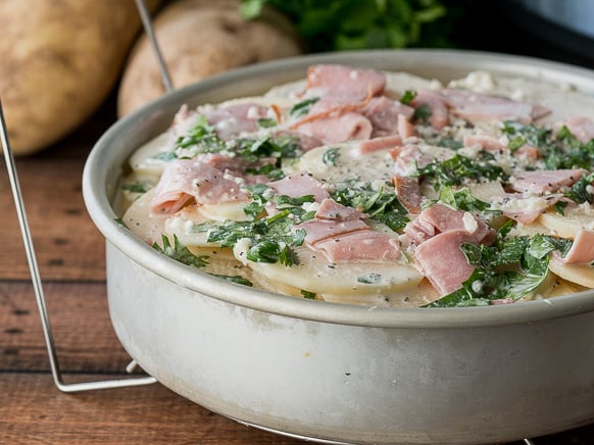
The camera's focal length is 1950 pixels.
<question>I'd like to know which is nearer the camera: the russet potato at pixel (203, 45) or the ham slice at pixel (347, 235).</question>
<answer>The ham slice.</answer>
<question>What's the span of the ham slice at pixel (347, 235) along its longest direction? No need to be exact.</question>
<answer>3 centimetres.</answer>
